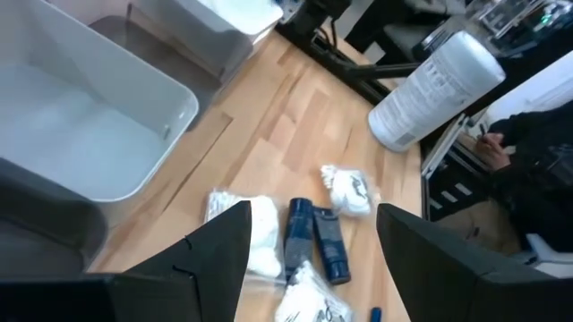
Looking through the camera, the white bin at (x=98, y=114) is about 30 cm away.
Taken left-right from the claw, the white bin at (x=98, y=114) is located 21 cm to the left.
